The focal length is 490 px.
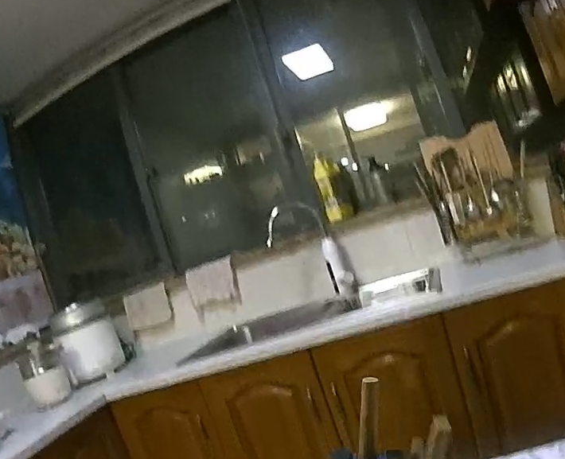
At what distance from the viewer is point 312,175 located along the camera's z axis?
1.910 meters

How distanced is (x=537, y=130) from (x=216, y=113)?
1282mm

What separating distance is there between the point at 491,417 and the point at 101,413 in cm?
114.9

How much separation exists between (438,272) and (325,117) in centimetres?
79.4

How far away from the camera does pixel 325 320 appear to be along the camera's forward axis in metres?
1.282

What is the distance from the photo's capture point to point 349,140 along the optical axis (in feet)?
6.180

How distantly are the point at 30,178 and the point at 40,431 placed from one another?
60.31 inches

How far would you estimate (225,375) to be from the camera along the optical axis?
4.248ft

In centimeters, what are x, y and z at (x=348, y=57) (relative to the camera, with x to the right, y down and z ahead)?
(23.8, -70.1, 188.8)

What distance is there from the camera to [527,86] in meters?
1.677

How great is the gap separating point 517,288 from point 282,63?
134.8cm

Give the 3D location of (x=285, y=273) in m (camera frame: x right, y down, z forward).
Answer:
(0.010, 0.159, 1.794)

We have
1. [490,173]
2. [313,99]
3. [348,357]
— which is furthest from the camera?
[313,99]

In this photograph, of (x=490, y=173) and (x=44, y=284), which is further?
(x=44, y=284)

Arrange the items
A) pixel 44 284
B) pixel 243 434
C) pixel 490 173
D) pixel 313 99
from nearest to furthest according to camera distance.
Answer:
pixel 243 434 → pixel 490 173 → pixel 313 99 → pixel 44 284

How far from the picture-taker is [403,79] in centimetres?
182.3

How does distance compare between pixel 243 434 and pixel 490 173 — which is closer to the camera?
pixel 243 434

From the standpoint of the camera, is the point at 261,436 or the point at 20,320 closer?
the point at 261,436

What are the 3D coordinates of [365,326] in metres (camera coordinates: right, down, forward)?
(0.203, 0.237, 1.175)

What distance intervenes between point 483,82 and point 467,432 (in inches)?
51.08

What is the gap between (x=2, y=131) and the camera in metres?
2.246

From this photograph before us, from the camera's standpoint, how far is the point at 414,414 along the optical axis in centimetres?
115.7

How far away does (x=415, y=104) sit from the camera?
1.808 meters
